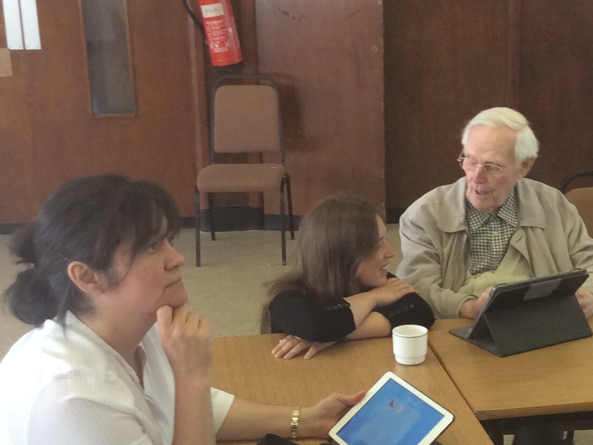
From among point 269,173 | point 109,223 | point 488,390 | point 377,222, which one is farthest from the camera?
point 269,173

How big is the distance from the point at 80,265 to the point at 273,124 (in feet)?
14.4

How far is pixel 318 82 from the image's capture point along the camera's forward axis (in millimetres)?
6198

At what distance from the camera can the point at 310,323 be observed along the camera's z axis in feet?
8.29

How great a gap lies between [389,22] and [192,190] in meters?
1.66

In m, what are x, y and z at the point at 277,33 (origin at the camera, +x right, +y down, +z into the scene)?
(-0.10, -1.14, 6.19)

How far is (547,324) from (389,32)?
4.08 meters

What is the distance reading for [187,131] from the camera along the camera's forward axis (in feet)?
21.4

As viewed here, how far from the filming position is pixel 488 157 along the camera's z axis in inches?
114

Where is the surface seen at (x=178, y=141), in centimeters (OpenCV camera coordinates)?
(-74, -51, 654)

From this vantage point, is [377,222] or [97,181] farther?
[377,222]

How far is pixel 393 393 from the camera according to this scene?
2009mm

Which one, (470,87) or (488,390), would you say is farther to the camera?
(470,87)

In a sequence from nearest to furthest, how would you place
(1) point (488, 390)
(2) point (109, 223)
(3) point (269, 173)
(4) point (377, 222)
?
(2) point (109, 223) < (1) point (488, 390) < (4) point (377, 222) < (3) point (269, 173)

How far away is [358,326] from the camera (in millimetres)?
2587

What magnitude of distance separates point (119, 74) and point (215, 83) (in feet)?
2.01

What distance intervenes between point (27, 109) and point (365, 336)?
438 centimetres

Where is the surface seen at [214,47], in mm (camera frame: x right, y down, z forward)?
(-483, -1046, 6171)

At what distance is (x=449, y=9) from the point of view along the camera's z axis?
20.6 ft

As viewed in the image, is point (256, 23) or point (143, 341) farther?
point (256, 23)

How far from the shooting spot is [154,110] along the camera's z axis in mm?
6491

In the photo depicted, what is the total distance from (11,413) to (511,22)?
518 centimetres

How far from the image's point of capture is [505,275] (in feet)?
9.81
